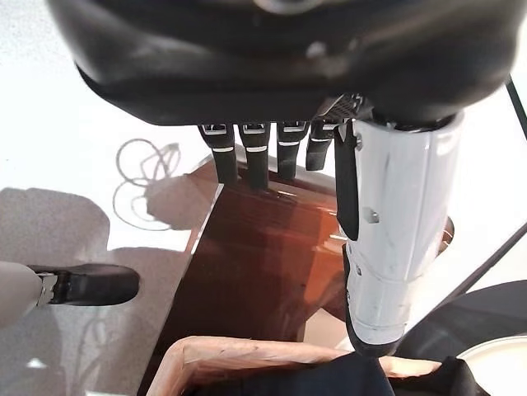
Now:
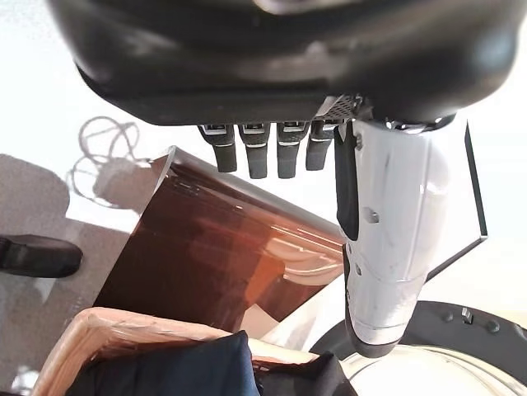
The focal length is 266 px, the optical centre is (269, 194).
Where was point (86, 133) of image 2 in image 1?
[124, 157]
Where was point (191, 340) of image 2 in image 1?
[297, 363]
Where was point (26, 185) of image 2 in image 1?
[77, 215]
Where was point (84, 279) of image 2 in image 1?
[145, 301]
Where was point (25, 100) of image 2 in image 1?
[64, 132]
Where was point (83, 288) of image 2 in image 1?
[145, 311]
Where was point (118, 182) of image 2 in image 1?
[163, 200]
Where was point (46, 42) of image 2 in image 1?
[75, 72]
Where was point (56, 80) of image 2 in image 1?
[89, 108]
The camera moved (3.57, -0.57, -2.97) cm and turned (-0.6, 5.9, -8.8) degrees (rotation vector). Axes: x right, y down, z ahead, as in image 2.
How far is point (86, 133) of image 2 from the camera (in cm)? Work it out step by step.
Same point in image 1: (124, 157)
Lens distortion: small
Without the rotation = (124, 157) rotated by (0.6, -5.9, 8.8) degrees = (94, 126)
Parallax in x = 94 - 86 = 8 px, too small to triangulate
Depth ≈ 44.9 cm
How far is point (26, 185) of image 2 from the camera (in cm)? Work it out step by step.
Same point in image 1: (77, 215)
Lens distortion: small
Without the rotation = (77, 215) rotated by (0.6, -5.9, 8.8) degrees = (31, 180)
Parallax in x = 31 - 26 = 5 px, too small to triangulate
Depth ≈ 41.3 cm
